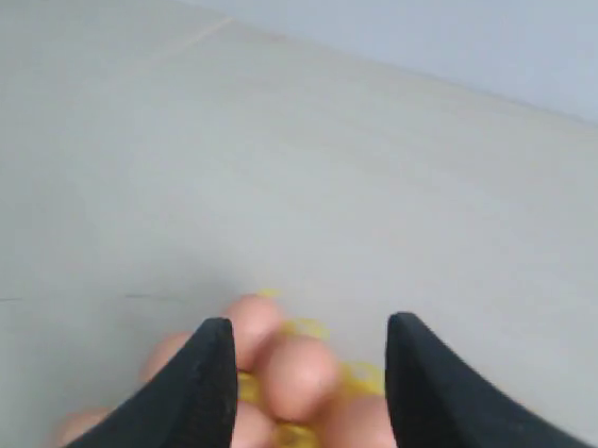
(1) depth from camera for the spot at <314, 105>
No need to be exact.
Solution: About 54cm from the camera.
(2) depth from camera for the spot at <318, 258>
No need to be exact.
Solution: About 40cm from the camera.
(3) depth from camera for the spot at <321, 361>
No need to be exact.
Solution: About 27cm from the camera.
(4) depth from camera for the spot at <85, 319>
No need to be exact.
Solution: About 40cm from the camera.
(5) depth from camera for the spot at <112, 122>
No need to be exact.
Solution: About 59cm from the camera.
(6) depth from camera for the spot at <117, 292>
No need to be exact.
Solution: About 41cm from the camera.
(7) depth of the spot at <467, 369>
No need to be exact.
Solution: It's roughly 9cm from the lens.
